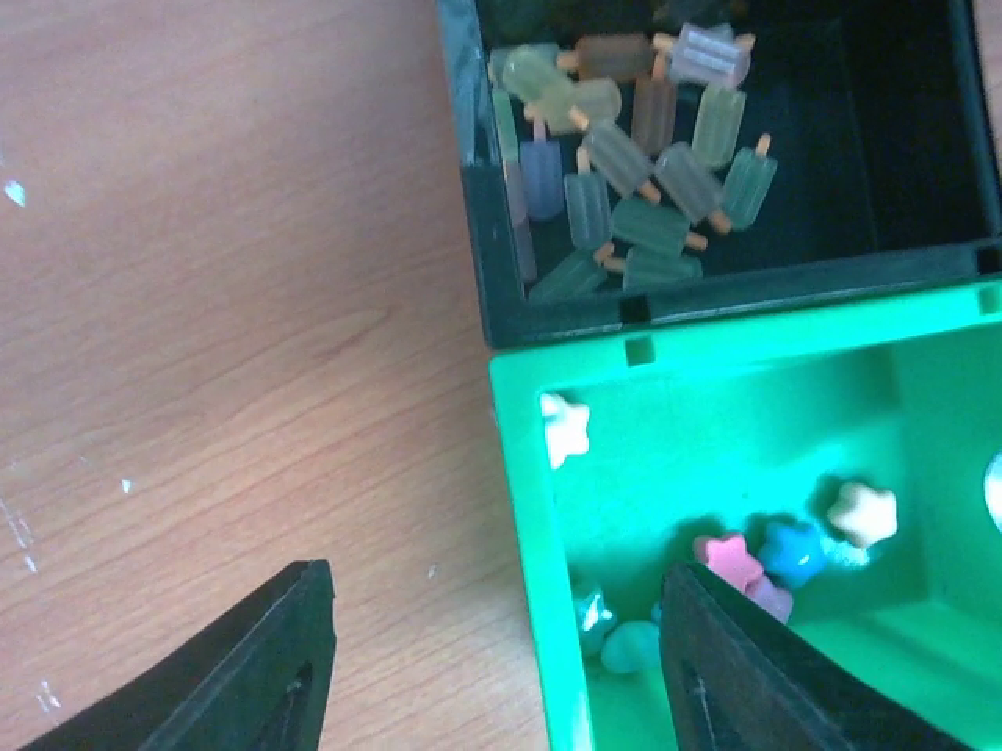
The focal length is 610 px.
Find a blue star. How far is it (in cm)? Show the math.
Location: (791, 554)
Endpoints: (760, 552), (824, 558)
Size in the image = sqrt((824 - 760)**2 + (558 - 552)**2) = 64 px
Real size ~ 2.2 cm
Distance from the camera = focal length * real size / size in the image = 610 * 2.2 / 64 = 21.0 cm
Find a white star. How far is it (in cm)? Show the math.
Location: (865, 512)
Endpoints: (838, 499), (894, 531)
Size in the image = sqrt((894 - 838)**2 + (531 - 499)**2) = 64 px
Real size ~ 2.1 cm
Distance from the camera = focal length * real size / size in the image = 610 * 2.1 / 64 = 20.0 cm
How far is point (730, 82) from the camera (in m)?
0.215
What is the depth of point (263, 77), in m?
0.213
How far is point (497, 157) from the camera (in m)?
0.138
